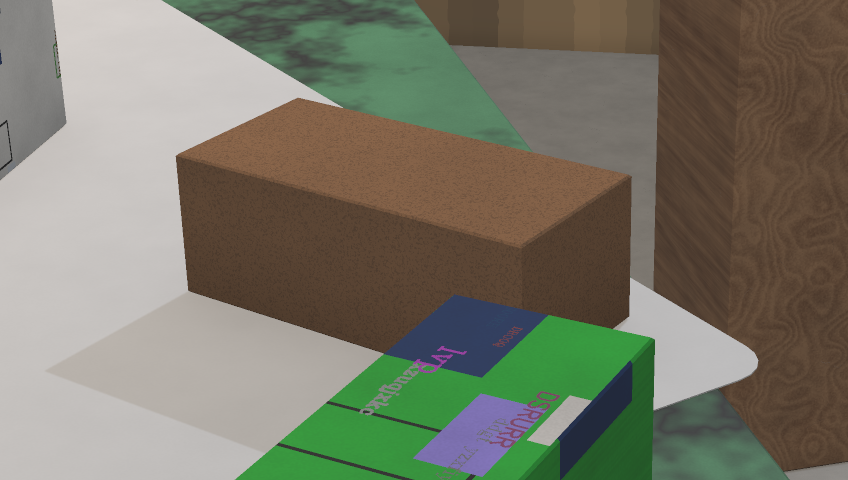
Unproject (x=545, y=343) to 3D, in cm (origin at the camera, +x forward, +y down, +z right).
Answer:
(50.5, 2.8, 3.3)

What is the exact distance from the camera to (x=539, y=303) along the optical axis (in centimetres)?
62.6

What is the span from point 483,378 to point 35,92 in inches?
16.59

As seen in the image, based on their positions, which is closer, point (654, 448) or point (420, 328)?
point (420, 328)

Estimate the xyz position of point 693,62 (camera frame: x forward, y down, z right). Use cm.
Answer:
(205.0, -19.5, 29.6)

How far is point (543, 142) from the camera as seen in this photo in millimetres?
3102

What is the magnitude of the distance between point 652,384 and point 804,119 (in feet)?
4.925

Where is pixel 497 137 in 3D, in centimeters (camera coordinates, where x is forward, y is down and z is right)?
(85.3, -4.7, 3.4)

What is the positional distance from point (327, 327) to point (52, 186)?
19.6 centimetres

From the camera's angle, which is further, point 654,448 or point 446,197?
point 446,197

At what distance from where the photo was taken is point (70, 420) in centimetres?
62.8

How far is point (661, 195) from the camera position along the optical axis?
221.2 centimetres

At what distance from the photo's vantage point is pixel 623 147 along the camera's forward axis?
3.071 m

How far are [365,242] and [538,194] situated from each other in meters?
0.062

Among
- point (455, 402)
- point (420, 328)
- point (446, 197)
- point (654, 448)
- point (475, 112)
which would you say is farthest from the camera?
point (475, 112)

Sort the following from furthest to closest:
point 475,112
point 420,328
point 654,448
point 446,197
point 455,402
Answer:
point 475,112, point 446,197, point 654,448, point 420,328, point 455,402

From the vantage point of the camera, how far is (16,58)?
0.828 meters

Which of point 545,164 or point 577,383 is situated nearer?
point 577,383

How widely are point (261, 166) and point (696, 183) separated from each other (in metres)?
1.458

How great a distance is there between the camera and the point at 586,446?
47.6cm

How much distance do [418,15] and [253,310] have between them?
36.3cm

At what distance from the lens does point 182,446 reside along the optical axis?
0.611 meters

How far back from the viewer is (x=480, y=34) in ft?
11.644
